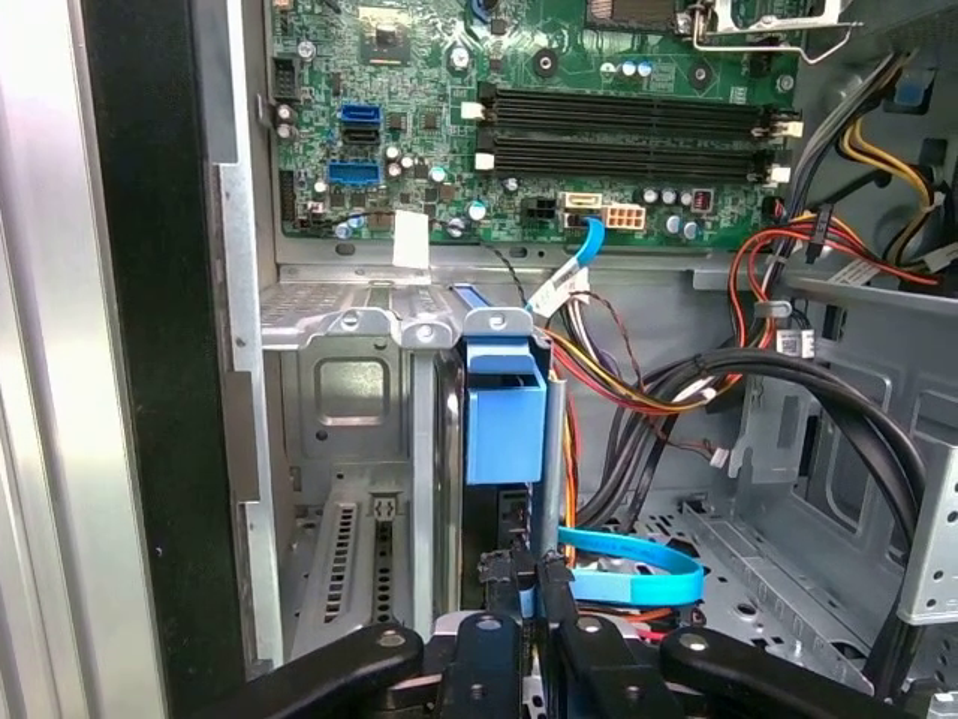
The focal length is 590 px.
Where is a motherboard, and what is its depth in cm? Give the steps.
Location: (511, 120)
Endpoints: (273, 124), (800, 124)
Span in the image = 800 - 273 = 527 px
Actual span ≈ 24.5 cm
Distance from the camera = focal length × actual span / span in the image = 590 × 24.5 / 527 = 27.4 cm
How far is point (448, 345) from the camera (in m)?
0.15
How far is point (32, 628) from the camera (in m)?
0.33
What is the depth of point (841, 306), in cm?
26.7
